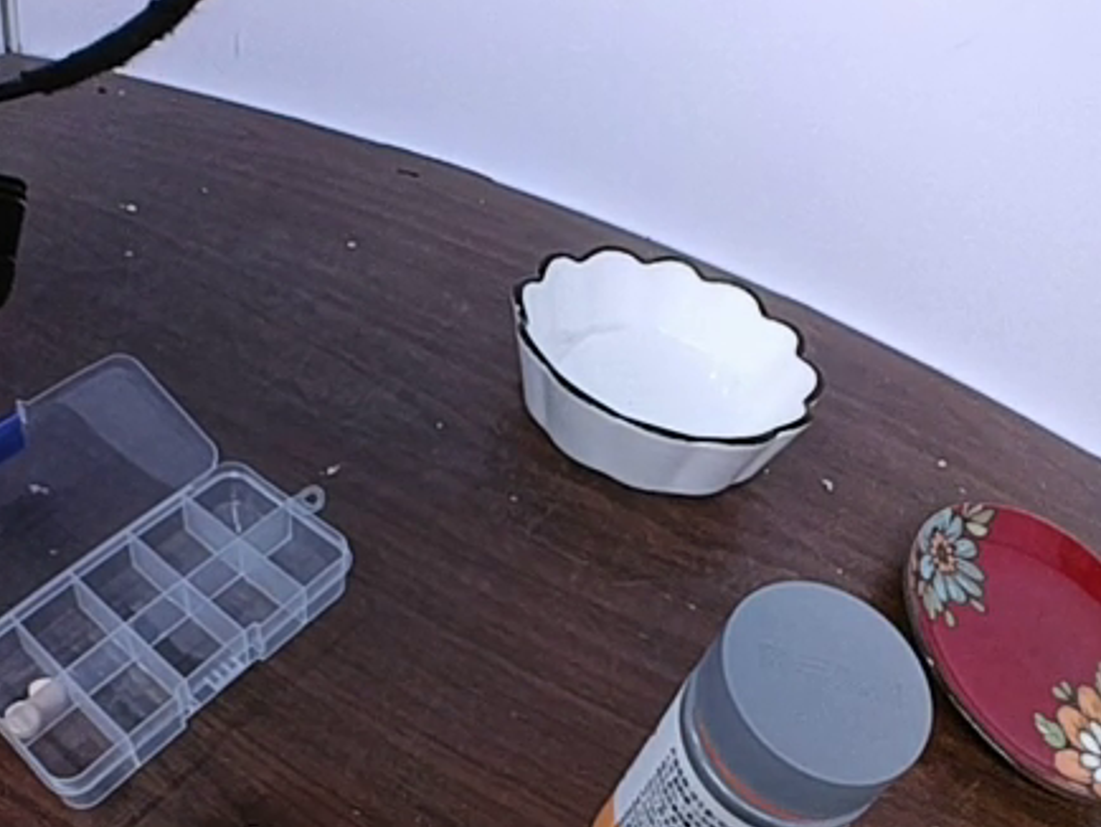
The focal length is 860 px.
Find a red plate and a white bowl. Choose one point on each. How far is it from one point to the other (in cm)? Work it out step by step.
Red plate: pixel (1041, 648), depth ≈ 31.3 cm
White bowl: pixel (665, 381), depth ≈ 39.8 cm
Offset across the image ≈ 19.9 cm
Depth offset = 39.8 - 31.3 = 8.5 cm
Straight-line distance = √(offset across the image² + depth offset²) = √(19.9² + 8.5²) = 21.6 cm
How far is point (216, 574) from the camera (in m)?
0.288
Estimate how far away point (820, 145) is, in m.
0.452
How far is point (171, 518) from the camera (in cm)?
29.6
